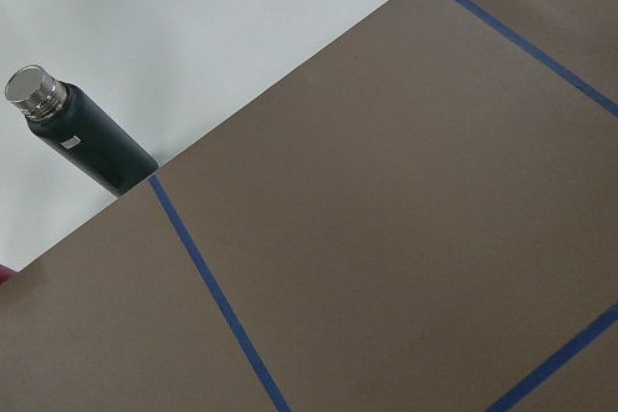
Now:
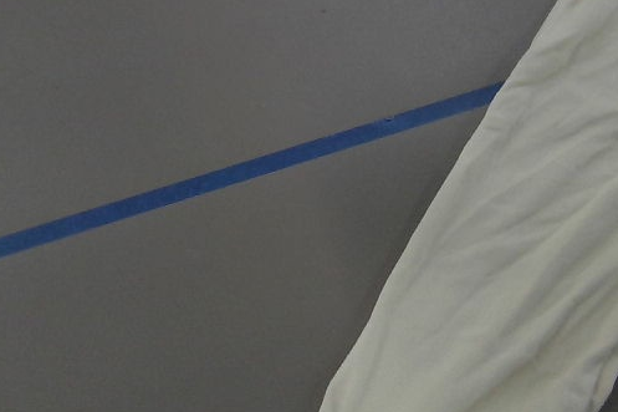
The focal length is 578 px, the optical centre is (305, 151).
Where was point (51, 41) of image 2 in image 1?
[380, 321]
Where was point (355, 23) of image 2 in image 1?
[561, 242]
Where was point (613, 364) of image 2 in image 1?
out of view
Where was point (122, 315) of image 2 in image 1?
out of view
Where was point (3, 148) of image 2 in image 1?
[390, 403]
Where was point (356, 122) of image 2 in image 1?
[597, 312]
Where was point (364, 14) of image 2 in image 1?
[564, 234]
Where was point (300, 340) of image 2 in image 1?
out of view
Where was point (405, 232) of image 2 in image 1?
out of view
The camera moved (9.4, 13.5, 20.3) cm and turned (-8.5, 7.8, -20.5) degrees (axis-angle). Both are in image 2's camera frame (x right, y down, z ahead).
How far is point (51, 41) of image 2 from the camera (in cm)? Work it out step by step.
Same point in image 1: (380, 321)
Lens distortion: small
Corrected for the turn = (380, 321) rotated by (8.5, -7.8, 20.5) degrees = (254, 234)
Parallax in x = 254 − 51 = 203 px
Pixels from centre = 254 − 305 = -51 px
Depth = (focal length × move right − pixels from centre × move ahead) / parallax = (578 × 9.4 − (-51) × 20.3) / 203 = (5433.2 − (-1035.3)) / 203 = 6468.5 / 203 = 31.9 cm
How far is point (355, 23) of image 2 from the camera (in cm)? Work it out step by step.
Same point in image 1: (561, 242)
Lens distortion: small
Corrected for the turn = (561, 242) rotated by (8.5, -7.8, 20.5) degrees = (439, 220)
Parallax in y = 220 − 23 = 197 px
Pixels from centre = 220 − 151 = 69 px
Depth = (focal length × move down − pixels from centre × move ahead) / parallax = (578 × 13.5 − 69 × 20.3) / 197 = (7803 − 1400.7) / 197 = 6402.3 / 197 = 32.5 cm
